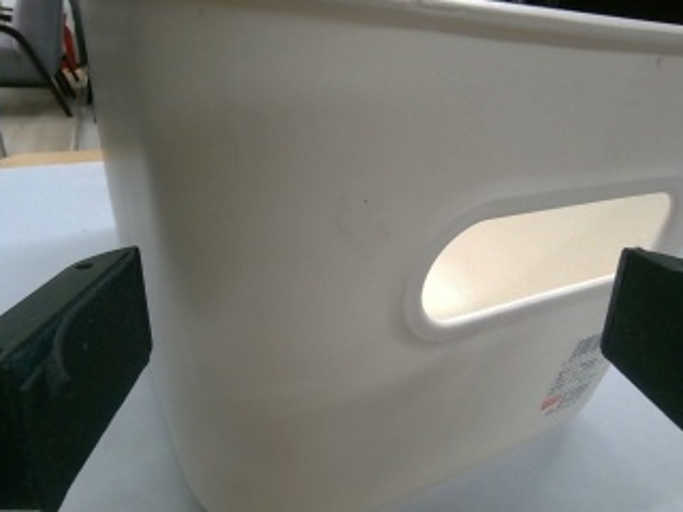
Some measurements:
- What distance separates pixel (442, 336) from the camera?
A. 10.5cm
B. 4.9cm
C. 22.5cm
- A. 10.5cm
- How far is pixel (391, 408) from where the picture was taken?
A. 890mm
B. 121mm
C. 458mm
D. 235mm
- B. 121mm
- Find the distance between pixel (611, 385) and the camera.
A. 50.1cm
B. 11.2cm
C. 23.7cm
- C. 23.7cm
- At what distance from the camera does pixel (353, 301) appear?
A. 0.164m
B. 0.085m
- B. 0.085m
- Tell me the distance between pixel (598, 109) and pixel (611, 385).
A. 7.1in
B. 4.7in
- A. 7.1in
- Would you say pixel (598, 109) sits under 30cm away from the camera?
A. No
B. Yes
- B. Yes
